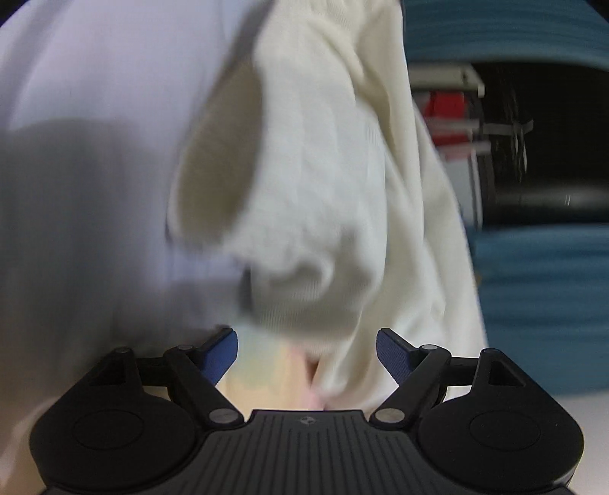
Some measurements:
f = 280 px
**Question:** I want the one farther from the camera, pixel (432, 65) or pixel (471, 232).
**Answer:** pixel (471, 232)

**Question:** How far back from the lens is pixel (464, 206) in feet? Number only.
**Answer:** 4.7

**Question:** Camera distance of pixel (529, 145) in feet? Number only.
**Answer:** 4.0

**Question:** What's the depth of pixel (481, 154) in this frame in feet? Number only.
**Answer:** 4.4

